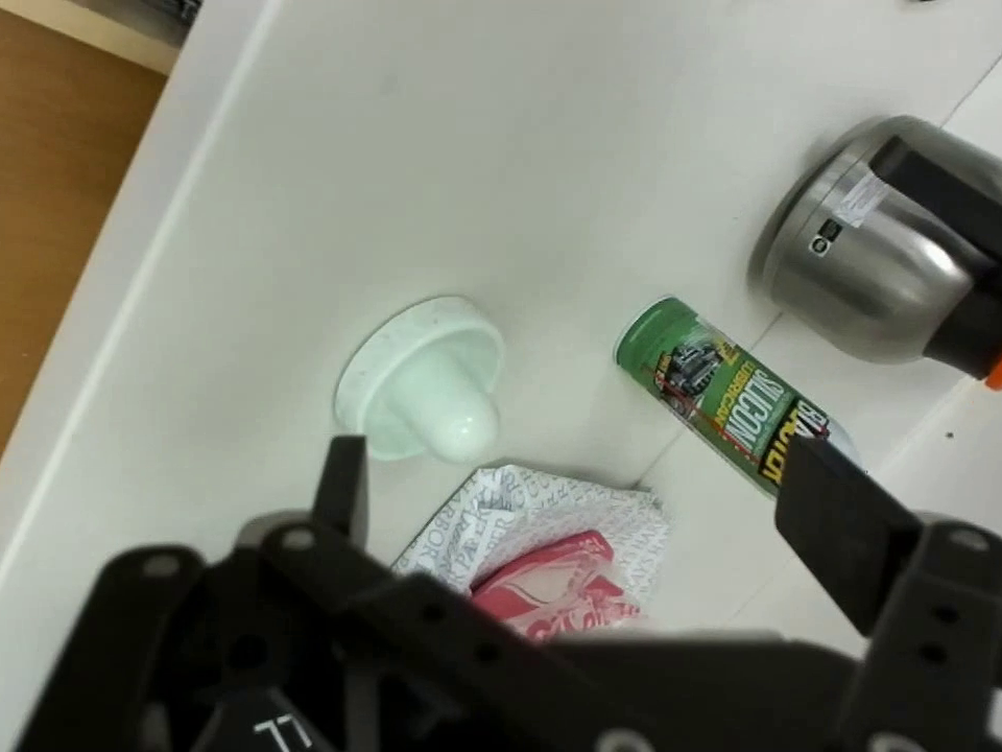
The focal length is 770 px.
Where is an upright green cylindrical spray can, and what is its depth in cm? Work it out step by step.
Location: (721, 391)
Edge pixels: (704, 438), (764, 365)
Span in pixels = sqrt((764 - 704)**2 + (438 - 365)**2) = 94 px
Actual span ~ 6.4 cm
Depth = focal length * actual span / span in pixels = 770 * 6.4 / 94 = 52.4 cm
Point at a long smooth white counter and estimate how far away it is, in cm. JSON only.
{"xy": [380, 188], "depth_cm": 32.8}
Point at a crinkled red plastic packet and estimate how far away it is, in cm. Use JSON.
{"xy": [557, 586], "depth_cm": 67.2}
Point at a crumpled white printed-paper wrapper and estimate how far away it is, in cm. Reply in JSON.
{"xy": [521, 501], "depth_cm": 57.4}
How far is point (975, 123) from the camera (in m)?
0.667
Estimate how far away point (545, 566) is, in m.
0.671
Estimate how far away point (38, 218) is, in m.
0.427
